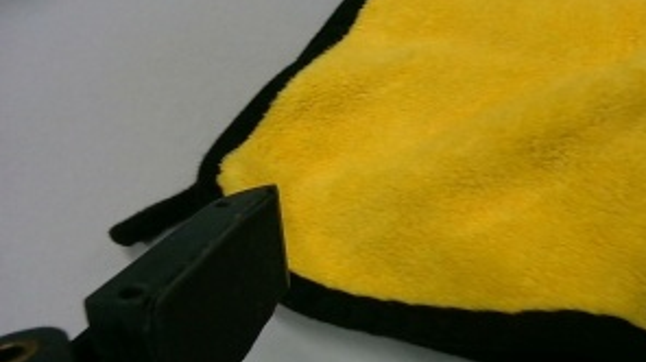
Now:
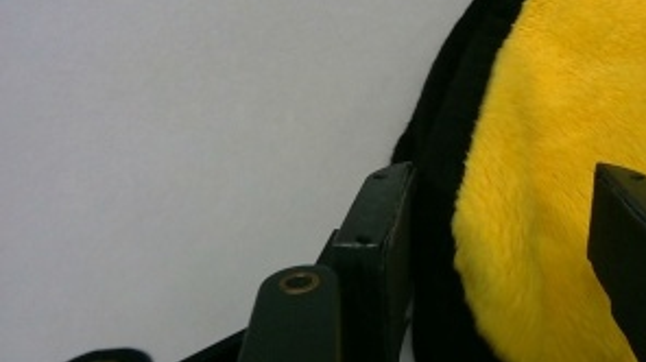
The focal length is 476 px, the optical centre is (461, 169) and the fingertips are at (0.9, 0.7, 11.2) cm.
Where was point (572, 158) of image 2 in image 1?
[388, 102]
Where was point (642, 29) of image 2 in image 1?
[449, 13]
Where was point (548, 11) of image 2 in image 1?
[380, 13]
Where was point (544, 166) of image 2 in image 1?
[364, 111]
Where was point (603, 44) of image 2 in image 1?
[419, 29]
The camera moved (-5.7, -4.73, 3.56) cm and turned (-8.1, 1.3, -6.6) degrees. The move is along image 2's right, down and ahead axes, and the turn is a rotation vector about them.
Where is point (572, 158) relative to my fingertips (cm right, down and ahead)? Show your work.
Match in image 1: (388, 102)
Lens distortion: small
With the camera's turn undone = (388, 102) rotated by (8.1, -1.3, 6.6) degrees = (387, 22)
Disparity in x = 387 - 572 = -185 px
Pixels from centre = 387 - 461 = -74 px
Depth = (focal length * move right - pixels from centre * move ahead) / disparity = (476 * (-5.7) - (-74) * 3.56) / (-185) = (-2713.2 - (-263.44)) / (-185) = -2449.76 / (-185) = 13.2 cm
Right of the camera = (x - centre x) * depth / focal length = (572 - 461) * 13.2 / 476 = 3.1 cm
Down from the camera = (y - centre y) * depth / focal length = (158 - 169) * 13.2 / 476 = -0.3 cm
From the fingertips = (right, down, depth) - fingertips = (3.1, -0.3, 13.2) - (0.9, 0.7, 11.2) = (2.2, -1.0, 2.0) cm
Would closing now pinch that exact spot? no
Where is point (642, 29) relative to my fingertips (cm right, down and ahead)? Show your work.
Match in image 1: (449, 13)
Lens distortion: small
With the camera's turn undone = (449, 13) rotated by (8.1, -1.3, 6.6) degrees = (460, -67)
Disparity in x = 460 - 642 = -182 px
Pixels from centre = 460 - 461 = -1 px
Depth = (focal length * move right - pixels from centre * move ahead) / disparity = (476 * (-5.7) - (-1) * 3.56) / (-182) = (-2713.2 - (-3.56)) / (-182) = -2709.64 / (-182) = 14.9 cm
Right of the camera = (x - centre x) * depth / focal length = (642 - 461) * 14.9 / 476 = 5.7 cm
Down from the camera = (y - centre y) * depth / focal length = (29 - 169) * 14.9 / 476 = -4.4 cm
From the fingertips = (right, down, depth) - fingertips = (5.7, -4.4, 14.9) - (0.9, 0.7, 11.2) = (4.8, -5.1, 3.7) cm
Would closing now pinch that exact spot? no
